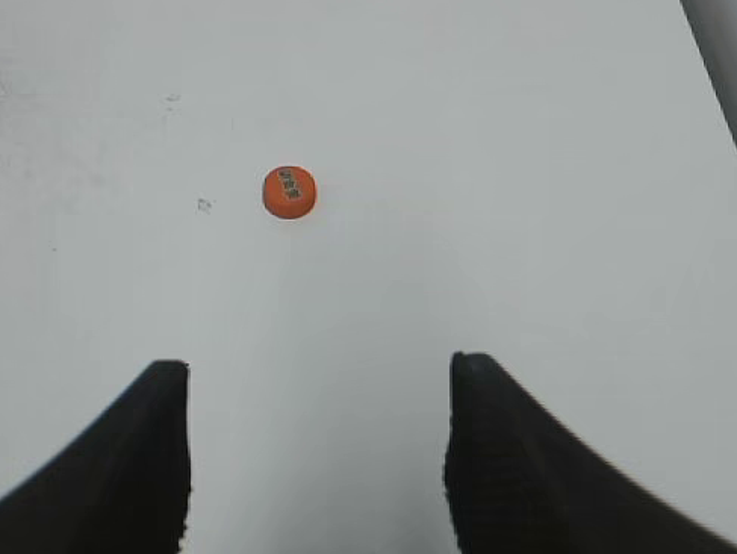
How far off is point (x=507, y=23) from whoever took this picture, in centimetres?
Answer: ~50.6 cm
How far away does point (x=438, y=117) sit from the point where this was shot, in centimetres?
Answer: ~45.2 cm
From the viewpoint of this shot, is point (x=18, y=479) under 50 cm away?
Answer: yes
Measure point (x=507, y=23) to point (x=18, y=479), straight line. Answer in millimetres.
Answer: ~403 mm
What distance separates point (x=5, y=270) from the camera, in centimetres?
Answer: ~36.5 cm
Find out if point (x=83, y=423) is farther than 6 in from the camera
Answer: yes
